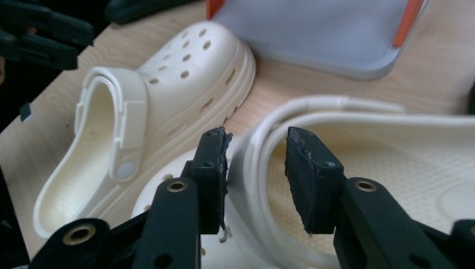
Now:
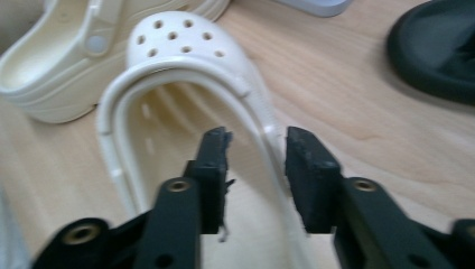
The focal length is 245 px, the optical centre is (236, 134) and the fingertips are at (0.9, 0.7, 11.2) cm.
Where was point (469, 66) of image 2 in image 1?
out of view
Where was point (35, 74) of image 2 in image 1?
[74, 211]
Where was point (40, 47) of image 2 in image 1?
[75, 171]
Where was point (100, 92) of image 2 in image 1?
[131, 211]
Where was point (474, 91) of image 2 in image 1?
out of view
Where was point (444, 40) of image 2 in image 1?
out of view
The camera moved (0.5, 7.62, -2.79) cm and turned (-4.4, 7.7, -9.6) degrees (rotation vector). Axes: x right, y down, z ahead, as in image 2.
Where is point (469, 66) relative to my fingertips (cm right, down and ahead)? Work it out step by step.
In image 1: out of view, so can't triangulate
Depth by eye ≈ 18.1 cm
Right of the camera ≈ 17.4 cm
Down from the camera ≈ -5.0 cm
Offset = (right, down, depth) - fingertips = (17.4, -5.0, 18.1) - (0.9, 0.7, 11.2) = (16.5, -5.7, 6.9) cm
Between the fingers? no
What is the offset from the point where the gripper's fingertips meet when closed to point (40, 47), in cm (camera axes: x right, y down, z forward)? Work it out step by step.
In image 1: (75, 171)
Lens distortion: small
Without the rotation = (75, 171) rotated by (4.4, -7.7, 9.6) degrees = (21, 122)
Parallax in y = 122 - 47 = 75 px
Pixels from centre = 122 - 134 = -12 px
Depth = (focal length * move down - pixels from centre * move ahead) / parallax = (245 * 7.62 - (-12) * (-2.79)) / 75 = (1866.9 - 33.48) / 75 = 1833.42 / 75 = 24.4 cm
Right of the camera ≈ -19.8 cm
Down from the camera ≈ -8.8 cm
Offset = (right, down, depth) - fingertips = (-19.8, -8.8, 24.4) - (0.9, 0.7, 11.2) = (-20.7, -9.5, 13.2) cm
Between the fingers? no
